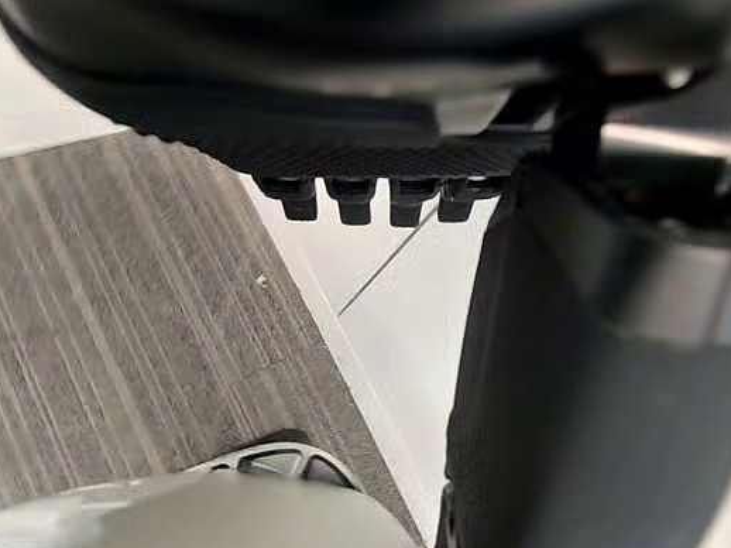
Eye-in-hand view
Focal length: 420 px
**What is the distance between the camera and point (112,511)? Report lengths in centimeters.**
Its depth is about 9.1 cm.

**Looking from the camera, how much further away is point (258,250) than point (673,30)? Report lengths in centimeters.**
61.8 cm more distance.

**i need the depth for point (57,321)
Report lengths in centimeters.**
53.6 cm or so.

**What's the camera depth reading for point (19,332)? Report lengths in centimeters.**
I'd estimate 51.8 cm.

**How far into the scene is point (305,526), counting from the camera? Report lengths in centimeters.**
Point (305,526) sits about 10.0 cm away.

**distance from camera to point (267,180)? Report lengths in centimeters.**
Around 9.5 cm.

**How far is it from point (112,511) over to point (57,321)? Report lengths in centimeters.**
Somewhere around 55.6 cm.

